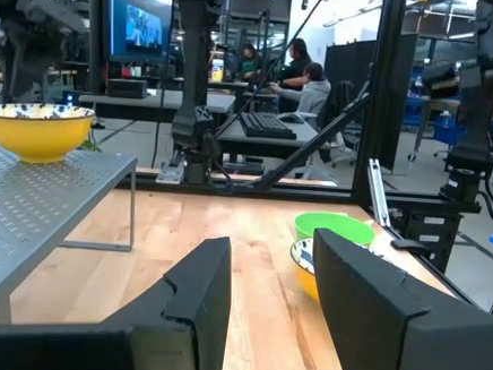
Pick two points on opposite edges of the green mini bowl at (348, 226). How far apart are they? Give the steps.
Real size ~ 12.2 cm
Edges: (295, 225), (374, 230)
Size in pixels = sqrt((374 - 295)**2 + (230 - 225)**2) = 79 px
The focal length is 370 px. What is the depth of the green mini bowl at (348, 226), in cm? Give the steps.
Depth = focal length * real size / size in pixels = 370 * 12.2 / 79 = 57.1 cm
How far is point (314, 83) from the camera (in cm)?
347.6
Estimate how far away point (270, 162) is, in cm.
117.6
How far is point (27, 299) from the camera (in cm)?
39.8
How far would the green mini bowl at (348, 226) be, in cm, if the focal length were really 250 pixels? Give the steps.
Depth = focal length * real size / size in pixels = 250 * 12.2 / 79 = 38.6 cm
